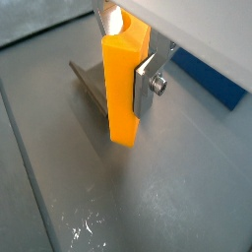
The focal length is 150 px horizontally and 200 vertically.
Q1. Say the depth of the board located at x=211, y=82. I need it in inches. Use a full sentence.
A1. The board located at x=211, y=82 lies at roughly 11.5 inches from the camera.

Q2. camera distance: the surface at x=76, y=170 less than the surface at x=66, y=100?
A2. Yes.

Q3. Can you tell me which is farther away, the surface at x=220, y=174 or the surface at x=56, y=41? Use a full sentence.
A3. Seen from the camera, of the surface at x=220, y=174 and the surface at x=56, y=41 the further one is the surface at x=56, y=41.

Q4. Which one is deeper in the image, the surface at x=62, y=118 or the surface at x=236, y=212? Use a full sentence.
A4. Of the surface at x=236, y=212 and the surface at x=62, y=118, the more remote from the camera is the surface at x=62, y=118.

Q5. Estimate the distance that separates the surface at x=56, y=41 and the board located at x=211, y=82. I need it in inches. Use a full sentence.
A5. The segment joining the surface at x=56, y=41 and the board located at x=211, y=82 has a length of 13.8 inches.

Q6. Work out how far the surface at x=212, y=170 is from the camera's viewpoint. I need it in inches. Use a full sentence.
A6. In camera coordinates, the surface at x=212, y=170 has a depth of 8.9 inches.

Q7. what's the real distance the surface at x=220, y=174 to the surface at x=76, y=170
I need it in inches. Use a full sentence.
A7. Going straight from the surface at x=220, y=174 to the surface at x=76, y=170 covers 8.3 inches.

